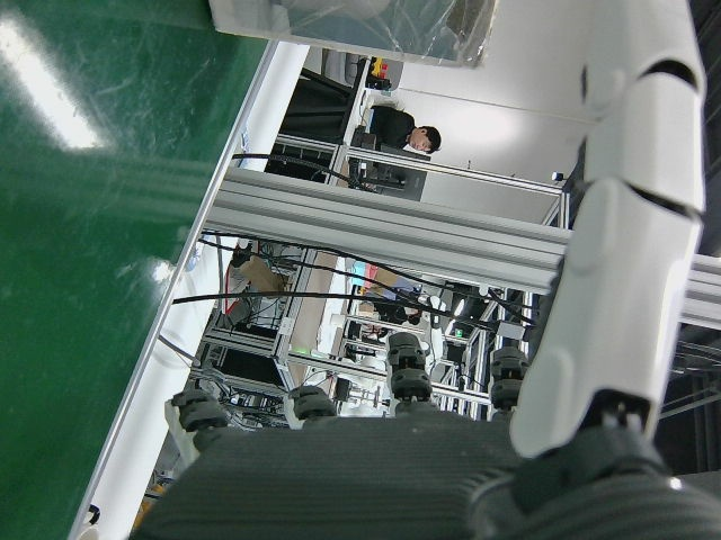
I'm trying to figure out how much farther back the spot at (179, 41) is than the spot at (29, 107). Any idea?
3.7in
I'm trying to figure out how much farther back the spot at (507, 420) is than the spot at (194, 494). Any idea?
0.9in
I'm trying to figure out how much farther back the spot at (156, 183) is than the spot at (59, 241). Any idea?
2.7in
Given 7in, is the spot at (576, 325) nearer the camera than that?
yes
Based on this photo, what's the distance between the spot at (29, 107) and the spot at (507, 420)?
7.0in
